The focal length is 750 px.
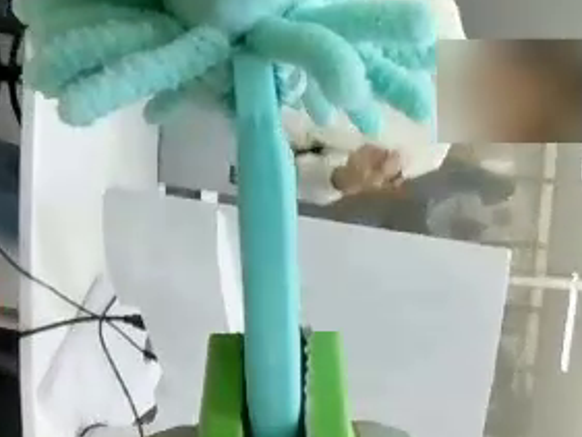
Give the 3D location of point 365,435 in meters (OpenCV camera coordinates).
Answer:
(0.013, 0.036, 0.121)

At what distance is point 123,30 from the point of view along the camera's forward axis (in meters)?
0.118

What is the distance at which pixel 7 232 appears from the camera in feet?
2.333

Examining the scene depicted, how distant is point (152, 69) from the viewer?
11.7 cm

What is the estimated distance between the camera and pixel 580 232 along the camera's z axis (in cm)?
217.7

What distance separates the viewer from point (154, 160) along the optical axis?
0.896 m

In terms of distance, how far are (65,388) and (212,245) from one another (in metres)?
0.265

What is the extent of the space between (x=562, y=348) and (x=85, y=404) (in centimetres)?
180.2

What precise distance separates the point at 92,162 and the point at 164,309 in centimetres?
20.3

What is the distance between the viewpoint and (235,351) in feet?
0.445

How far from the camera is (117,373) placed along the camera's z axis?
0.796 m

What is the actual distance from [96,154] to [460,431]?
45.8 centimetres

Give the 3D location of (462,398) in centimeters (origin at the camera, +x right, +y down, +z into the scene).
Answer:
(14.9, 15.6, 62.3)

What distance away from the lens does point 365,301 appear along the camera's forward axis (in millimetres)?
592

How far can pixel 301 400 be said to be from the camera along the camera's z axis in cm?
12.5

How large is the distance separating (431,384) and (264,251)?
53.3 cm

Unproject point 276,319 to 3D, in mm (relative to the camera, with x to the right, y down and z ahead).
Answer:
(-2, 17, 123)

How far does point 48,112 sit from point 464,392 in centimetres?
45.8
